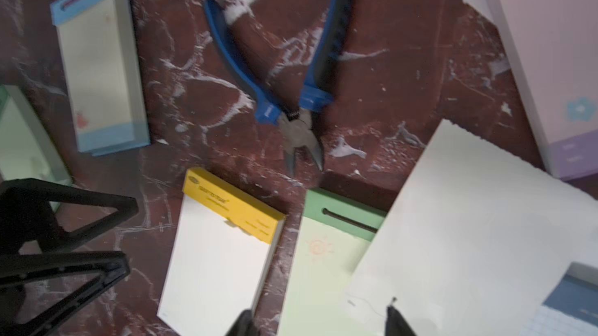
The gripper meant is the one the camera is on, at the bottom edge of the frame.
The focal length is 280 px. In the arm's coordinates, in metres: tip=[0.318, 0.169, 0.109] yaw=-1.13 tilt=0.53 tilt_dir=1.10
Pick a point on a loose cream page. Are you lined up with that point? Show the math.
Loose cream page: pixel (475, 248)
Spot straight below the gripper: (366, 242)
Offset right in the picture ≈ 0.063 m
Offset up in the picture ≈ 0.004 m
Picture right, in the arm's axes = (cos(yaw), sin(yaw)) = (cos(-1.13), sin(-1.13)) = (0.427, -0.904)
Picture up, in the arm's axes = (-sin(yaw), cos(yaw)) = (0.904, 0.427)
Move = offset right × picture right + offset up × picture up = 0.063 × (0.427, -0.904) + 0.004 × (0.904, 0.427) = (0.031, -0.055) m
New position = tip + move = (0.318, 0.169) + (0.031, -0.055) = (0.349, 0.114) m
Distance to move = √(0.031² + (-0.055)²) = 0.063 m
Lined up (within 0.02 m)? 0.063 ≥ 0.02, so no
